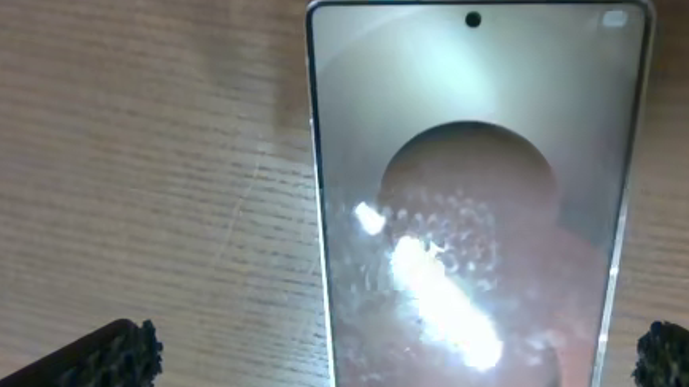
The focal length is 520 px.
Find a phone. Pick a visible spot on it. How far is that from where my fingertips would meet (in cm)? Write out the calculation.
Where the fingertips would meet: pixel (392, 353), depth ≈ 9.5 cm
Phone: pixel (477, 89), depth ≈ 12.0 cm
Ahead = object depth - fingertip depth = 12.0 - 9.5 = 2.5 cm
Right of the fingertips ≈ 1.9 cm
Down from the fingertips ≈ -5.3 cm
Total distance = √(ahead² + right² + down²) = √(2.5² + 1.9² + (-5.3)²) = 6.2 cm
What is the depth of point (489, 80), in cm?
11.9
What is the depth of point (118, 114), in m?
0.14
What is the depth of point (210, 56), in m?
0.13
